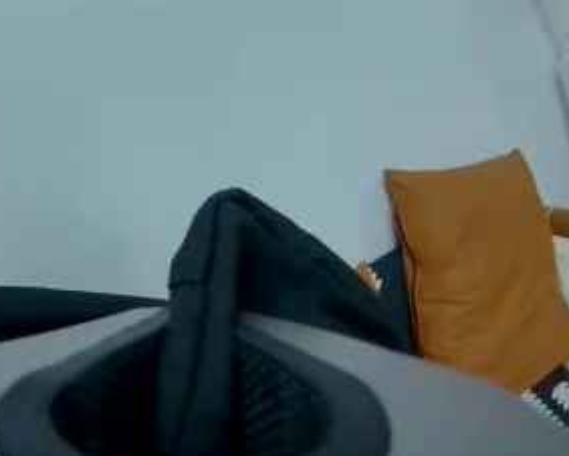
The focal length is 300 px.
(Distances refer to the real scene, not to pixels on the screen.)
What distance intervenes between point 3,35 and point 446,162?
1.12 meters

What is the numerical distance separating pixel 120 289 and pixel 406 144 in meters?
0.73

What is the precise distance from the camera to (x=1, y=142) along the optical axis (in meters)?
0.46

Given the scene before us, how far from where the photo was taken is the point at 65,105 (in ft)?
1.59

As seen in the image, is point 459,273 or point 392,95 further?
point 392,95

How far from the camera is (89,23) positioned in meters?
0.46

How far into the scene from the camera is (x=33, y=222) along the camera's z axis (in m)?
0.52

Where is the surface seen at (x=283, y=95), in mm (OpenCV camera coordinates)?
(7, -275, 610)

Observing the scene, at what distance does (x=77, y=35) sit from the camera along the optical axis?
454mm

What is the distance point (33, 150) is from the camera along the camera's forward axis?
483 mm

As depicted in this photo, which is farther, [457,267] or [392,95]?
[392,95]

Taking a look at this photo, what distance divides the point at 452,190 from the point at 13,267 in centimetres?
97.6

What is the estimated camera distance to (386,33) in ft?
2.13

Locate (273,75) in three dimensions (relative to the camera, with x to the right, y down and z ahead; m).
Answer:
(-0.012, -0.318, 0.595)

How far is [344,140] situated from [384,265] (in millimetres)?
300

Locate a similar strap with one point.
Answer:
[210,291]

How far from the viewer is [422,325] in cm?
63.6
